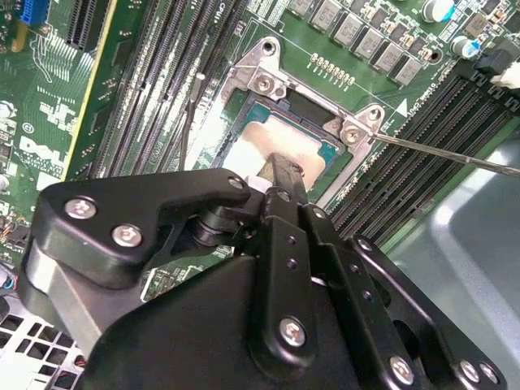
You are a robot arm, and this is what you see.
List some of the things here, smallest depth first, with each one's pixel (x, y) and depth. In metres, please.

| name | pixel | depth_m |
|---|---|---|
| green motherboard | [89, 88] | 0.111 |
| silver capacitor | [466, 48] | 0.125 |
| black memory slot | [170, 31] | 0.129 |
| black memory slot | [196, 41] | 0.131 |
| black memory slot | [448, 89] | 0.136 |
| metal CPU socket bracket | [259, 71] | 0.136 |
| green circuit board | [113, 102] | 0.140 |
| black memory slot | [437, 131] | 0.147 |

